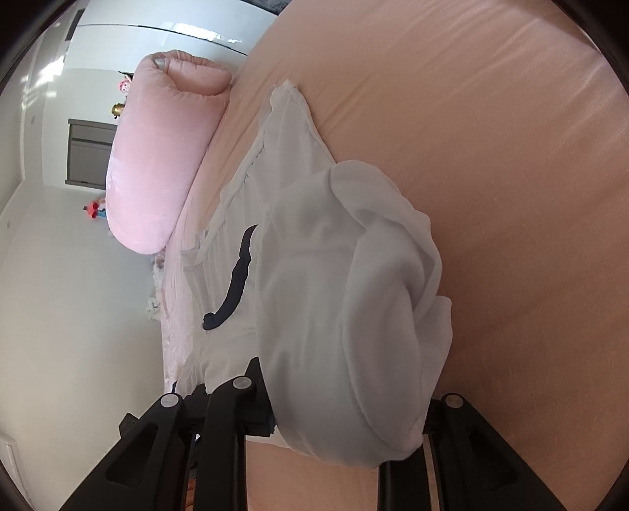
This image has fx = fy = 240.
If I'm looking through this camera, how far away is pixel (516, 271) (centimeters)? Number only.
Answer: 7
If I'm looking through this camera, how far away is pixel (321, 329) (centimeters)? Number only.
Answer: 7
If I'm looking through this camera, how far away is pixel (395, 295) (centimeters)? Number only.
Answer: 6
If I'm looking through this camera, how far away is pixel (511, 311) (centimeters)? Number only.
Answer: 7
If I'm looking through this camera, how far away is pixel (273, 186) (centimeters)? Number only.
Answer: 22
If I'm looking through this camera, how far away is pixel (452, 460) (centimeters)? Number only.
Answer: 4
